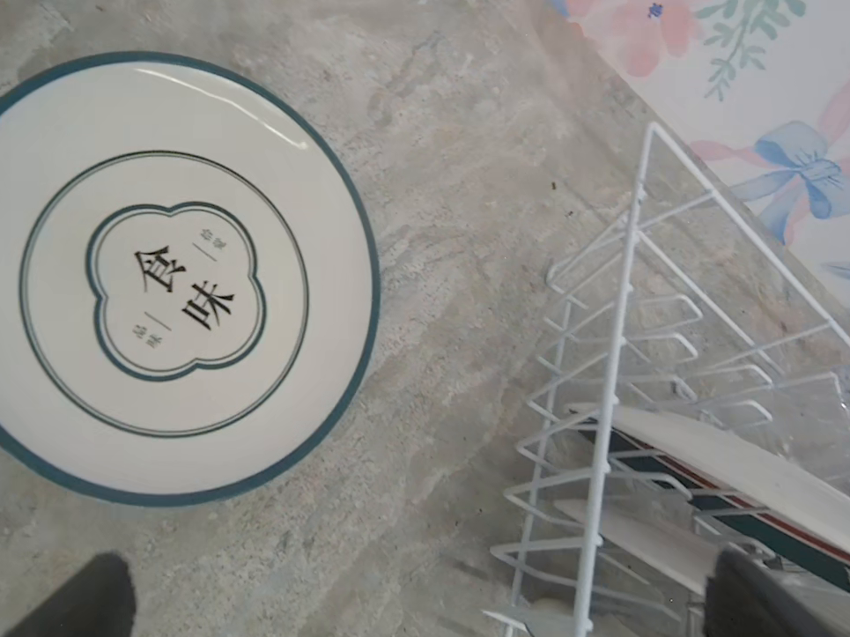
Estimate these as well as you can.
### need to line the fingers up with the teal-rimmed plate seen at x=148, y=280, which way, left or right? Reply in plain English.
Compared with the jaws, the teal-rimmed plate seen at x=148, y=280 is off to the left.

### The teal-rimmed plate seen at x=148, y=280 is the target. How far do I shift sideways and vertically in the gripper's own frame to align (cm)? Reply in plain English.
In the end effector's frame, pointing the fingers straight at the teal-rimmed plate seen at x=148, y=280 calls for a shift of 11.3 cm to the left and 3.8 cm down.

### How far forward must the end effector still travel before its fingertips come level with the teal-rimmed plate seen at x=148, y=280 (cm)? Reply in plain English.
The teal-rimmed plate seen at x=148, y=280 lies ahead of the gripper tips, along the gripper axis, by 15.9 cm.

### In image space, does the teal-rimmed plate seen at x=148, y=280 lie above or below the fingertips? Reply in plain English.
In the image, the teal-rimmed plate seen at x=148, y=280 is above the fingertips.

